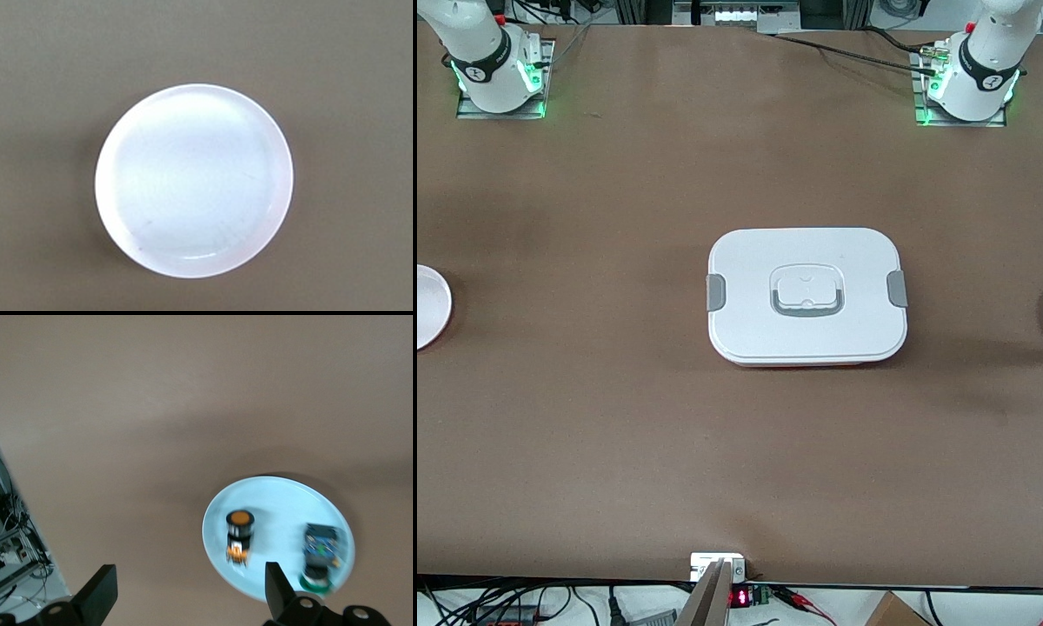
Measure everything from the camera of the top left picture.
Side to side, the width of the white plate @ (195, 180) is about 19 cm.
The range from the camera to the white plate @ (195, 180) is 51 cm.
